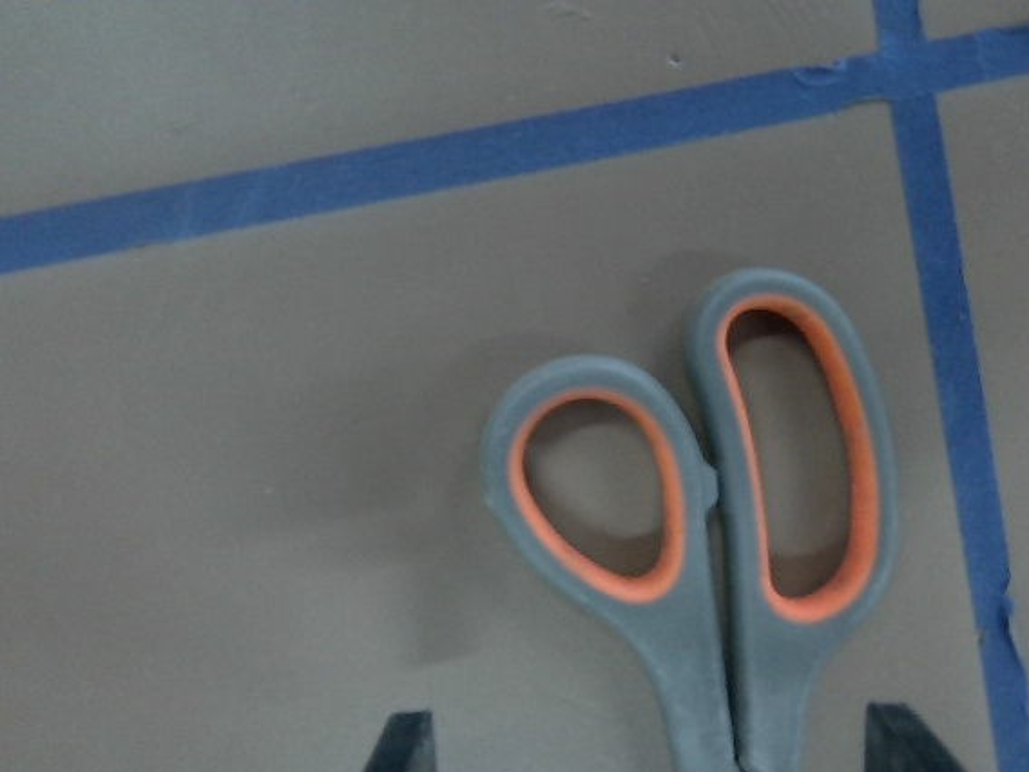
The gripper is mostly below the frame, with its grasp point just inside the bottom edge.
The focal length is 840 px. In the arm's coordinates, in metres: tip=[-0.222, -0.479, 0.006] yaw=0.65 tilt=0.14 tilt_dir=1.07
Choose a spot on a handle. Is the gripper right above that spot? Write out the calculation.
Handle: pixel (662, 607)
Going straight down, the gripper lands at: (634, 717)
Error right in the picture ≈ 0.004 m
Error up in the picture ≈ 0.026 m
Picture right, in the arm's axes = (cos(yaw), sin(yaw)) = (cos(0.65), sin(0.65)) = (0.796, 0.605)
Picture up, in the arm's axes = (-sin(yaw), cos(yaw)) = (-0.605, 0.796)
Move = error right * picture right + error up * picture up = 0.004 * (0.796, 0.605) + 0.026 * (-0.605, 0.796) = (-0.013, 0.023) m
New position = tip + move = (-0.222, -0.479) + (-0.013, 0.023) = (-0.235, -0.456) m
Distance to move = sqrt((-0.013)^2 + 0.023^2) = 0.026 m
Lined up (within 0.02 m)? 0.026 >= 0.02, so no
